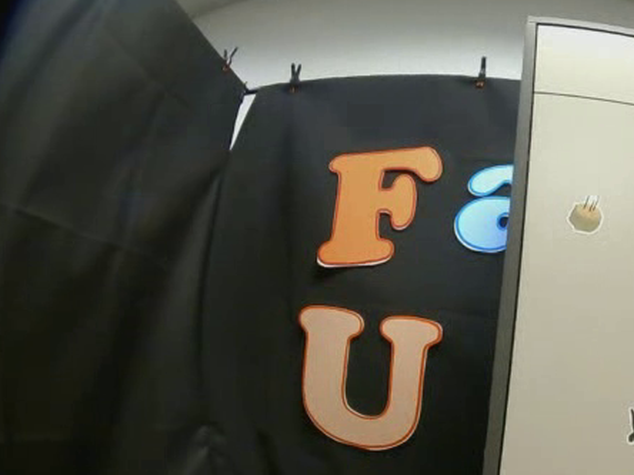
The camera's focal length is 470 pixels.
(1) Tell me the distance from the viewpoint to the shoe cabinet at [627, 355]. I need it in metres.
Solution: Its depth is about 0.351 m.
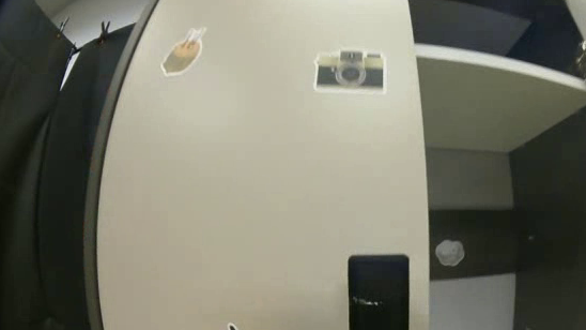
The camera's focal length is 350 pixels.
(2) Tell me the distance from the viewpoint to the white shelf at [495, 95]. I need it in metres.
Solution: Its depth is about 0.322 m.
